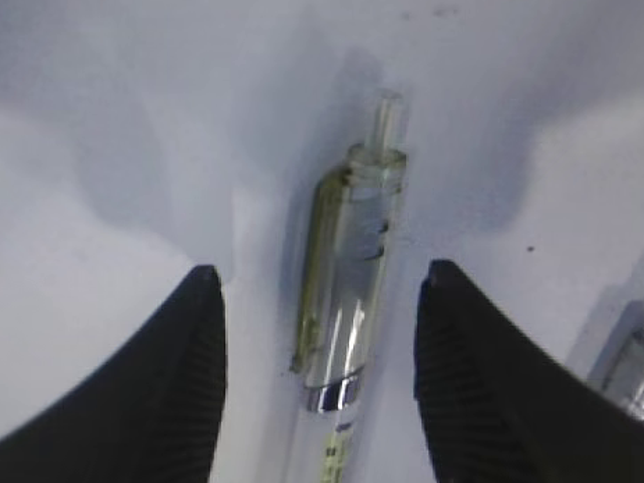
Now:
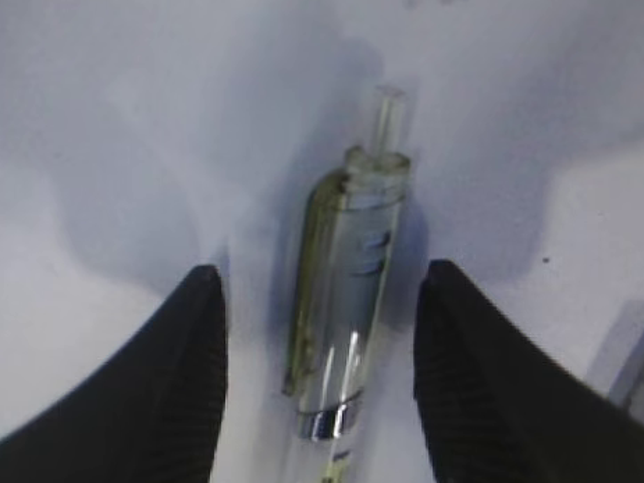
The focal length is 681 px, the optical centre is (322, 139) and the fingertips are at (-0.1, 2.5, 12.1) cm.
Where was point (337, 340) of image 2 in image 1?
[340, 319]
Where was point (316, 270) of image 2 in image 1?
[321, 257]
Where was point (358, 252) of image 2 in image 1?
[360, 239]
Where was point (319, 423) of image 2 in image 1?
[324, 397]
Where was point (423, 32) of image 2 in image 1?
[418, 42]
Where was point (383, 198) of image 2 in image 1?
[382, 190]
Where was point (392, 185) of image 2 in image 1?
[391, 178]
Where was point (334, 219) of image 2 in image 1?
[338, 209]
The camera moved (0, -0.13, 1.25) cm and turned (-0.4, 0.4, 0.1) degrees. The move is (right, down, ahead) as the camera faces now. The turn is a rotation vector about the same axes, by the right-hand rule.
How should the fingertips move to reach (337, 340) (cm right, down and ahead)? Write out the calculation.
In image 1: (340, 319)
Lens distortion: small
Corrected for the turn = (340, 319) rotated by (0.4, -0.4, -0.1) degrees = (336, 314)
Parallax in y = 314 − 340 = -26 px
Pixels from centre = 314 − 139 = 175 px
Depth = (focal length × move down − pixels from centre × move ahead) ÷ parallax = (681 × (-0.13) − 175 × 1.25) ÷ (-26) = (-88.53 − 218.75) ÷ (-26) = -307.28 ÷ (-26) = 11.8 cm
Right of the camera = (x − centre x) × depth ÷ focal length = (337 − 322) × 11.8 ÷ 681 = 0.3 cm
Down from the camera = (y − centre y) × depth ÷ focal length = (340 − 139) × 11.8 ÷ 681 = 3.5 cm
From the fingertips = (right, down, depth) − fingertips = (0.3, 3.5, 11.8) − (-0.1, 2.5, 12.1) = (0.4, 1.0, -0.3) cm
Would the fingertips close on that exact spot? yes
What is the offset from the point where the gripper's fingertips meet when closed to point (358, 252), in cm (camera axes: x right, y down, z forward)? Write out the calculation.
In image 1: (360, 239)
Lens distortion: small
Corrected for the turn = (360, 239) rotated by (0.4, -0.4, -0.1) degrees = (355, 234)
Parallax in y = 234 − 252 = -18 px
Pixels from centre = 234 − 139 = 95 px
Depth = (focal length × move down − pixels from centre × move ahead) ÷ parallax = (681 × (-0.13) − 95 × 1.25) ÷ (-18) = (-88.53 − 118.75) ÷ (-18) = -207.28 ÷ (-18) = 11.5 cm
Right of the camera = (x − centre x) × depth ÷ focal length = (358 − 322) × 11.5 ÷ 681 = 0.6 cm
Down from the camera = (y − centre y) × depth ÷ focal length = (252 − 139) × 11.5 ÷ 681 = 1.9 cm
From the fingertips = (right, down, depth) − fingertips = (0.6, 1.9, 11.5) − (-0.1, 2.5, 12.1) = (0.7, -0.6, -0.6) cm
Would the fingertips close on that exact spot? yes
